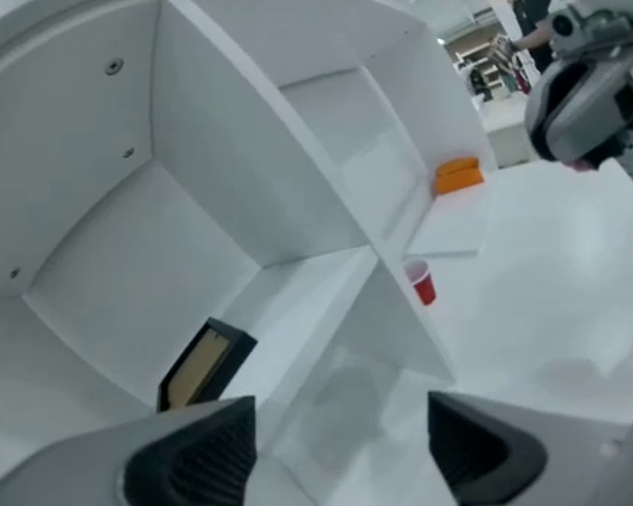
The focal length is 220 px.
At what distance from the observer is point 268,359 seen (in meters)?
0.131

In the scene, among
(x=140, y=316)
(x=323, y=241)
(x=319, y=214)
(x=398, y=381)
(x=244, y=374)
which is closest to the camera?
(x=244, y=374)

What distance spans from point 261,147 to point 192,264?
216 mm

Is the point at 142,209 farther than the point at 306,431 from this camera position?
No

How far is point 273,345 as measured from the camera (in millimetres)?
141

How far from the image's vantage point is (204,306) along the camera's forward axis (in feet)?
0.964

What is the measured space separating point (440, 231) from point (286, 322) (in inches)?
20.86

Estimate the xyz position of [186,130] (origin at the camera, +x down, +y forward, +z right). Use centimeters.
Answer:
(-12.0, 18.6, -12.3)

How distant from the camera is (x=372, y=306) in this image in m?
0.217

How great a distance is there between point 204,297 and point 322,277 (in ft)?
0.702

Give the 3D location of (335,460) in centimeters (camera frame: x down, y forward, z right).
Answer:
(30.1, 23.1, 2.3)

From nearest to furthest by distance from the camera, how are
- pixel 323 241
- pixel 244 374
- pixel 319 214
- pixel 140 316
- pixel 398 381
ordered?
pixel 244 374 → pixel 319 214 → pixel 323 241 → pixel 140 316 → pixel 398 381

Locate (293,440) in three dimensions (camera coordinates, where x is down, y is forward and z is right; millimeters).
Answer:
(327, 297, -46)

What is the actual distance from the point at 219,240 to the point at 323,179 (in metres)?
0.233

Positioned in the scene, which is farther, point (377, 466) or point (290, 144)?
point (377, 466)

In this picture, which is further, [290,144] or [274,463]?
[274,463]

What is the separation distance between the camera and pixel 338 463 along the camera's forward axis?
22.5 centimetres

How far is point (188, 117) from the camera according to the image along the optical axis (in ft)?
0.557

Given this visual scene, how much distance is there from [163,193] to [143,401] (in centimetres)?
29.0

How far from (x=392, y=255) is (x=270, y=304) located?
0.397ft

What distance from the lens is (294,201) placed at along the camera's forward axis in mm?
176

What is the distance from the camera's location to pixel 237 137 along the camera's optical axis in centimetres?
15.8

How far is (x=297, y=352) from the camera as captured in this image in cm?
11.9
